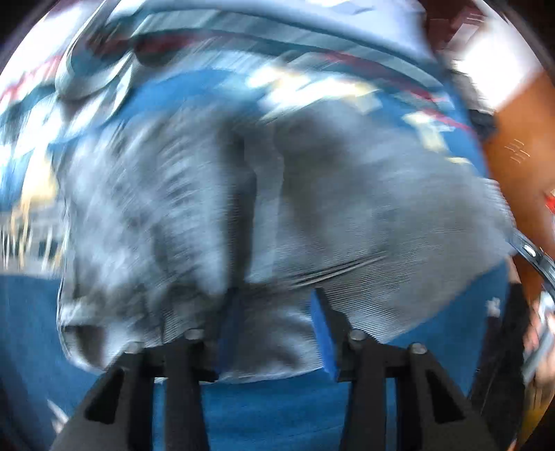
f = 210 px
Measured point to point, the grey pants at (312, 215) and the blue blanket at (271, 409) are 15 centimetres apart.
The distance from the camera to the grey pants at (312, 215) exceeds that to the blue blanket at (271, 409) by 5 centimetres.
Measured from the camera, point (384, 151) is 20 centimetres away.
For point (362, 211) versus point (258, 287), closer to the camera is point (258, 287).
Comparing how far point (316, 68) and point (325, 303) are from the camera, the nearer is point (325, 303).
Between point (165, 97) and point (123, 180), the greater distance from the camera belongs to point (165, 97).
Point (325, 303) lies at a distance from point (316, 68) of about 30 centimetres.
